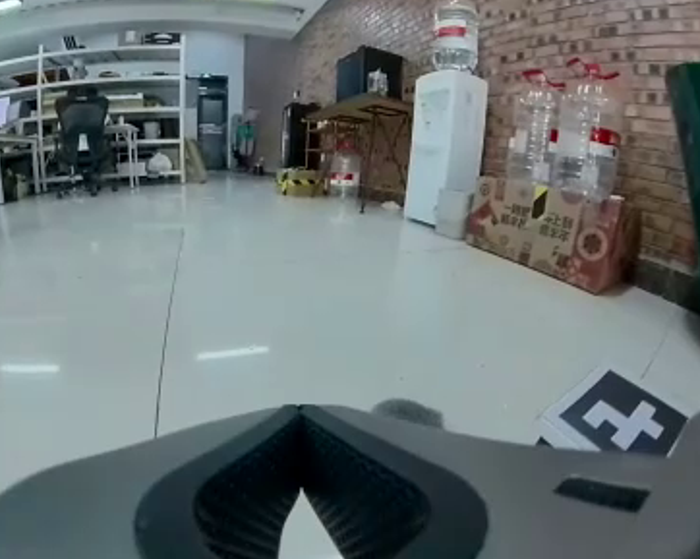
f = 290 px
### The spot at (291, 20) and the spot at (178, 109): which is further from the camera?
The spot at (291, 20)

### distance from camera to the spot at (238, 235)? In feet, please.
3.8 ft

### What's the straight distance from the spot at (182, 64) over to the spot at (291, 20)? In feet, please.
6.7 ft

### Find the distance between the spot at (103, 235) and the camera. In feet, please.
3.2 ft

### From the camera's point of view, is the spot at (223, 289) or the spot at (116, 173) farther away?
The spot at (116, 173)

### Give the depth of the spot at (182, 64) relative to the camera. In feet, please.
9.1 ft

